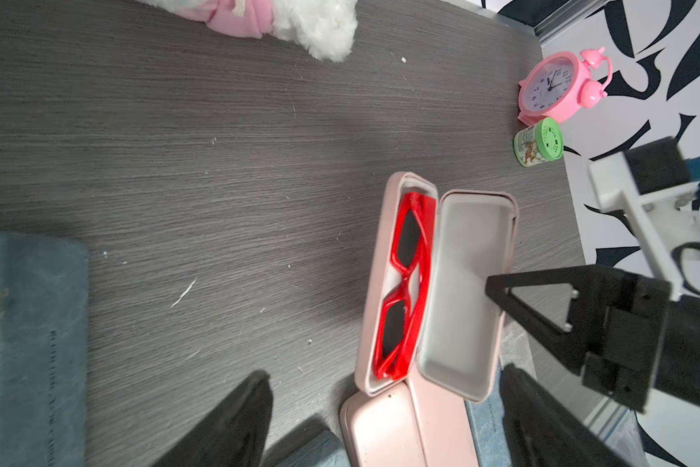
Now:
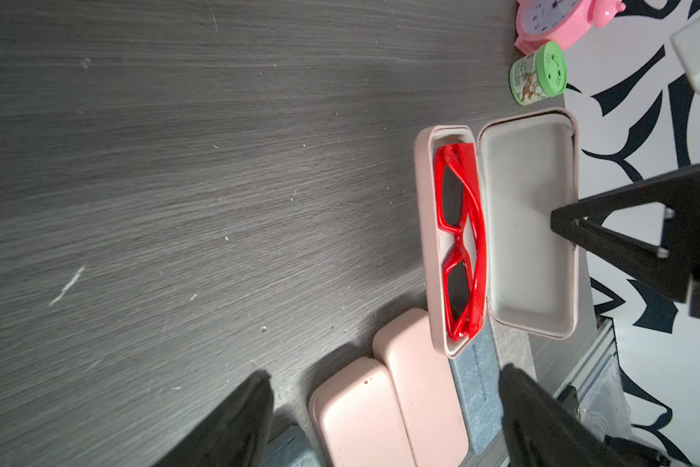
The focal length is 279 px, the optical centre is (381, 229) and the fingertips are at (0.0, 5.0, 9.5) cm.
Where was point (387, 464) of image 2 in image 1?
out of view
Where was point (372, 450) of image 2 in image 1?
[392, 460]
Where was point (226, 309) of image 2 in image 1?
[284, 322]
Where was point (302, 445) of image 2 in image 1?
[336, 444]
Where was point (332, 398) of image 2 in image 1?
[360, 408]
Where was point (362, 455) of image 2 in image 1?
[384, 463]
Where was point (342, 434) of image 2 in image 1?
[368, 442]
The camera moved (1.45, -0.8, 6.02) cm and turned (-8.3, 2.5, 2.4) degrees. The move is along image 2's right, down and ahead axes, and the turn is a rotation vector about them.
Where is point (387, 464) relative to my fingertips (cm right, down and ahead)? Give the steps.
Match in image 1: out of view, so can't triangulate
Depth ≈ 24.1 cm
Right of the camera ≈ 0.5 cm
Down from the camera ≈ 19.1 cm
Offset = (right, down, depth) − fingertips = (0.5, 19.1, 24.1) − (0.0, 5.0, 9.5) = (0.5, 14.1, 14.6) cm
Between the fingers? no
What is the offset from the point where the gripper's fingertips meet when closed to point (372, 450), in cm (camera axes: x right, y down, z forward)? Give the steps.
Match in image 1: (392, 460)
Lens distortion: small
Corrected for the turn = (392, 460) rotated by (8.3, -2.5, -2.4) degrees = (387, 398)
Disparity in y = 398 − 450 = -52 px
Pixels from centre = 398 − 229 = 169 px
Depth = (focal length × move down − pixels from centre × move ahead) / disparity = (279 × (-0.8) − 169 × 6.02) / (-52) = (-223.2 − 1017.38) / (-52) = -1240.58 / (-52) = 23.9 cm
Right of the camera ≈ -0.8 cm
Down from the camera ≈ 17.8 cm
Offset = (right, down, depth) − fingertips = (-0.8, 17.8, 23.9) − (0.0, 5.0, 9.5) = (-0.8, 12.8, 14.4) cm
Between the fingers? no
